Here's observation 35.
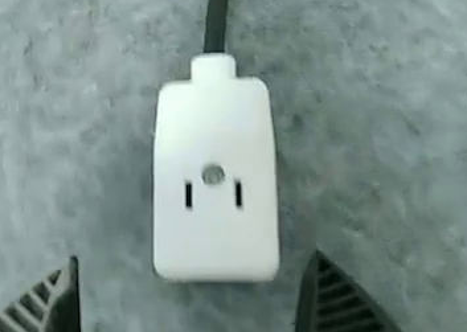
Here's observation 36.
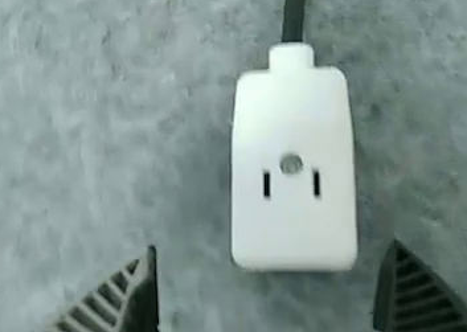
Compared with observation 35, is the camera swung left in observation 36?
yes
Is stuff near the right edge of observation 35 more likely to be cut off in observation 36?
yes
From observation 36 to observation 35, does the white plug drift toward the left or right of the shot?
left
